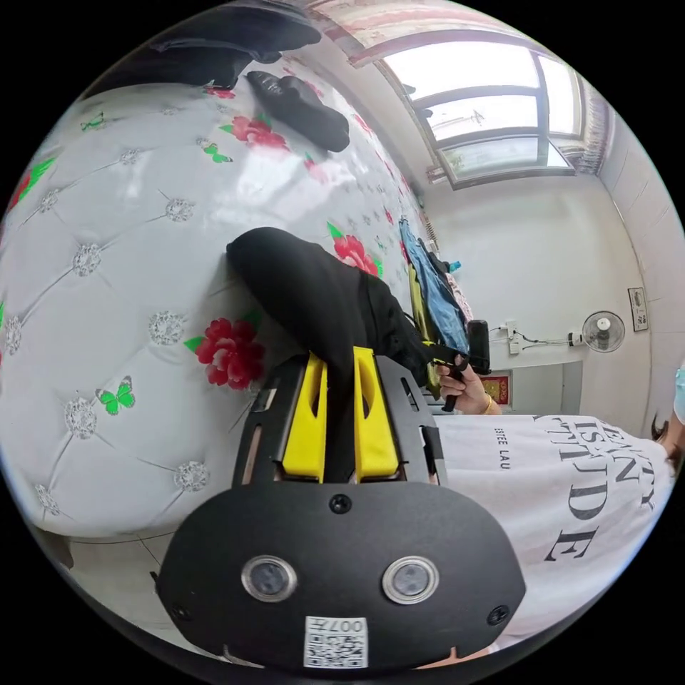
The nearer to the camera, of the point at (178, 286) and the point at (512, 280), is the point at (178, 286).
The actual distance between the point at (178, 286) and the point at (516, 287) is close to 2144 mm.
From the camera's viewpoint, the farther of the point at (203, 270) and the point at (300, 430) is the point at (203, 270).
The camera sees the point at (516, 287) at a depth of 1356 mm.
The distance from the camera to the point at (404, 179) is 1378 mm.
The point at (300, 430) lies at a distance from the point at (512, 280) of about 2114 mm.
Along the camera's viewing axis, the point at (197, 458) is 135 mm out.
